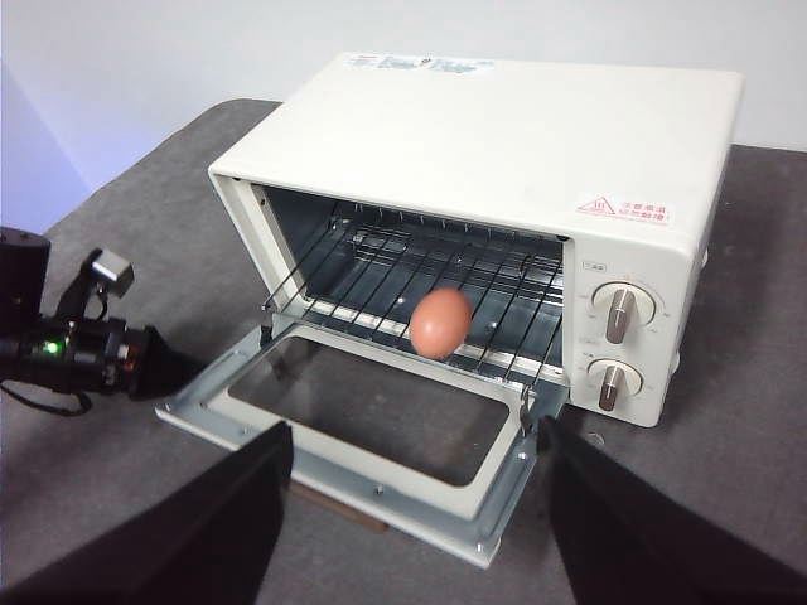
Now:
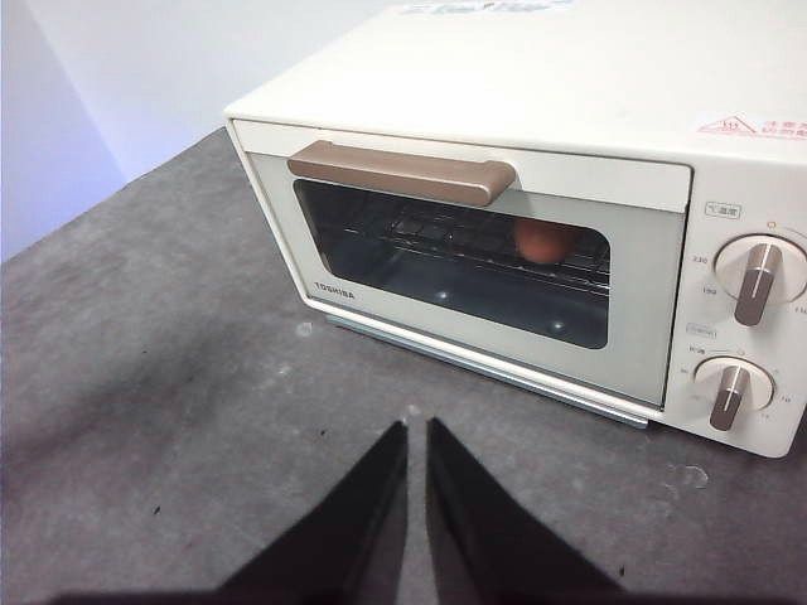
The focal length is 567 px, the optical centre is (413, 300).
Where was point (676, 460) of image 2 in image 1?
[581, 429]
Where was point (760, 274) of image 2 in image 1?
[619, 312]
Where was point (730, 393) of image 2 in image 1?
[609, 387]
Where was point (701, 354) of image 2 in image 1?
[591, 357]
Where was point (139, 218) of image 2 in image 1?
[112, 228]
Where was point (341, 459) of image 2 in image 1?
hidden
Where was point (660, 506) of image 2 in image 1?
hidden
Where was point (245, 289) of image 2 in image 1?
[224, 297]
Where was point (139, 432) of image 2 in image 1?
[148, 432]
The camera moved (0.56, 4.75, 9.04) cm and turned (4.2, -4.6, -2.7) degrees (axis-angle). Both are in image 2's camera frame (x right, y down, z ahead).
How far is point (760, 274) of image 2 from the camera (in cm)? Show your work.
Match in image 1: (619, 312)
Lens distortion: small
Corrected for the turn = (619, 312) rotated by (-4.2, 4.6, 2.7) degrees = (672, 366)
Shift in y = 366 - 274 = 92 px
Pixels from centre = 366 - 300 = 66 px
Depth = (focal length × move down - pixels from centre × move ahead) / shift = (567 × 4.75 - 66 × 9.04) / 92 = (2693.25 - 596.64) / 92 = 2096.61 / 92 = 22.8 cm
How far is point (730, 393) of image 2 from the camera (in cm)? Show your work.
Match in image 1: (609, 387)
Lens distortion: small
Corrected for the turn = (609, 387) rotated by (-4.2, 4.6, 2.7) degrees = (659, 444)
Shift in x = 659 - 730 = -71 px
Pixels from centre = 659 - 413 = 246 px
Depth = (focal length × move right - pixels from centre × move ahead) / shift = (567 × 0.56 - 246 × 9.04) / (-71) = (317.52 - 2223.84) / (-71) = -1906.32 / (-71) = 26.8 cm
